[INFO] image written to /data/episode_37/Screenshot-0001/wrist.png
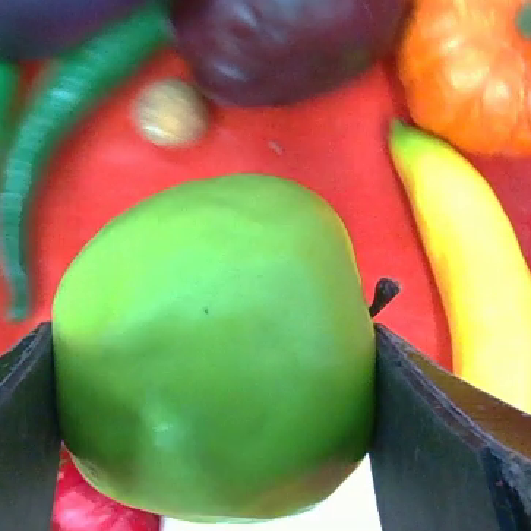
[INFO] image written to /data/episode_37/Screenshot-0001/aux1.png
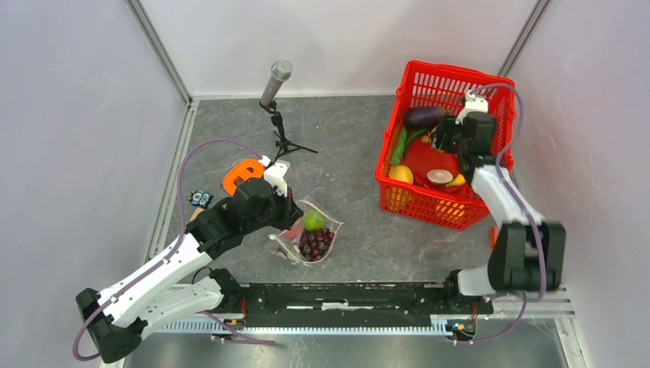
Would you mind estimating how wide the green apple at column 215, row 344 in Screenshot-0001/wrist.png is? 2.5 inches
